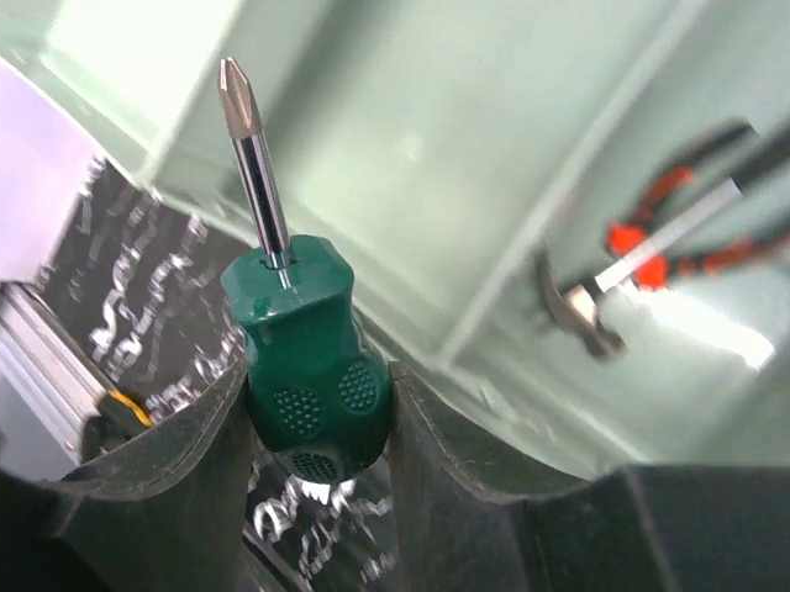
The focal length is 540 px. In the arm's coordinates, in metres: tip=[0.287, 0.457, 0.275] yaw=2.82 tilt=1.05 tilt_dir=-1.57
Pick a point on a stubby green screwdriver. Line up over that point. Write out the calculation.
Stubby green screwdriver: at (307, 358)
Where the gripper would land: (488, 355)
Error right in the image ~ 0.022 m (measured parallel to the ground, though from here the point appears left of the landing spot)
Error up in the image ~ 0.002 m
Image right, in the arm's axes = (cos(yaw), sin(yaw)) = (cos(2.82), sin(2.82)) = (-0.949, 0.316)
Image up, in the arm's axes = (-sin(yaw), cos(yaw)) = (-0.316, -0.949)
Move = error right * image right + error up * image up = 0.022 * (-0.949, 0.316) + 0.002 * (-0.316, -0.949) = (-0.022, 0.005) m
Goal = tip + move = (0.287, 0.457) + (-0.022, 0.005) = (0.265, 0.462) m
Distance to move = sqrt((-0.022)**2 + 0.005**2) = 0.023 m
Lined up already (within 0.02 m)? 0.023 >= 0.02, so no
